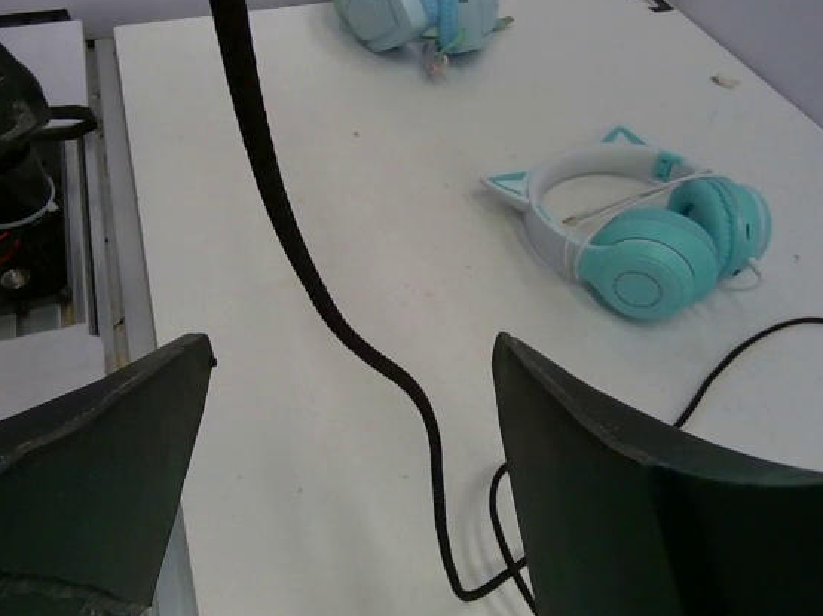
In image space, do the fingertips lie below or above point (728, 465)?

Above.

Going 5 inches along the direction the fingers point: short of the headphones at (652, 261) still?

Yes.

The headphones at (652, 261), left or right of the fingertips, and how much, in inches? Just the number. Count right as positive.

7.7

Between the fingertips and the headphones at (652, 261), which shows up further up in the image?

The headphones at (652, 261).

